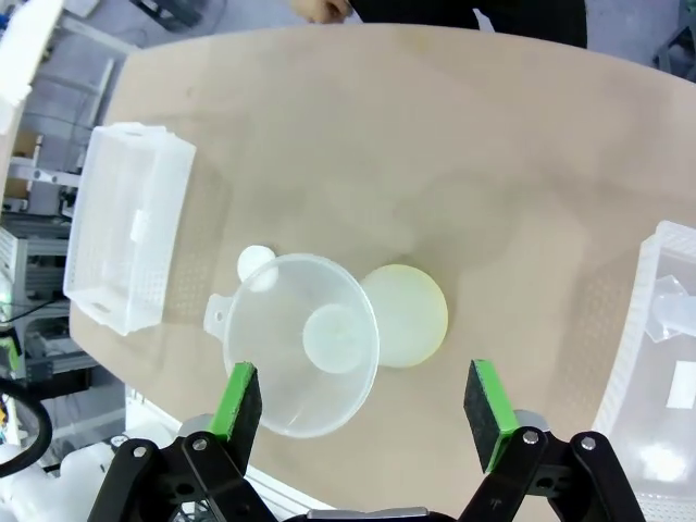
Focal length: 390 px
### which one is more distant the yellow disc at x=404, y=315 or the surface at x=138, y=37
Reply in plain English.
The surface at x=138, y=37 is farther.

### How far is the surface at x=261, y=218 from where the picture was taken in cm? Roughly is fine. Reply in plain English.
It's roughly 47 centimetres from the lens.

### From where this photo was taken, how far away is the surface at x=269, y=325 in cm? Roughly is fine. Reply in plain English.
The camera is 24 centimetres from the surface at x=269, y=325.

### Estimate depth: the surface at x=675, y=351. [cm] Roughly is fine. Reply in plain English.
Depth: 29 centimetres.

### So is the surface at x=303, y=60 further from the camera than 80 centimetres, would you say? Return a boolean.
False

